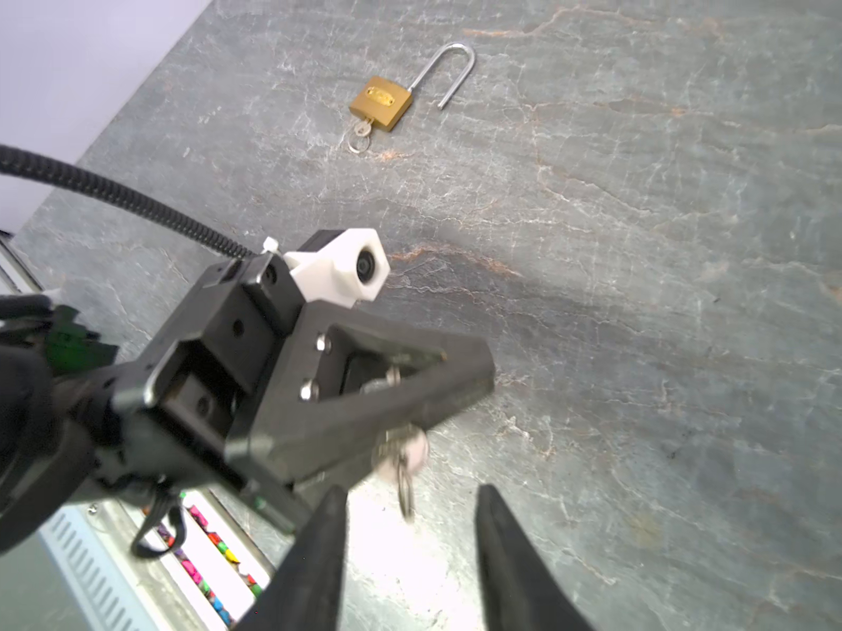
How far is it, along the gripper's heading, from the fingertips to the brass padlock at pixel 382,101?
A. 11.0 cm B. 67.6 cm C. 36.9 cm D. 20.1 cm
C
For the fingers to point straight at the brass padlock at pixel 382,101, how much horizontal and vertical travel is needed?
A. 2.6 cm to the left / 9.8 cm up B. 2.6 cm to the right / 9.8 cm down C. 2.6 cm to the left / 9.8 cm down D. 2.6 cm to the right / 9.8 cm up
A
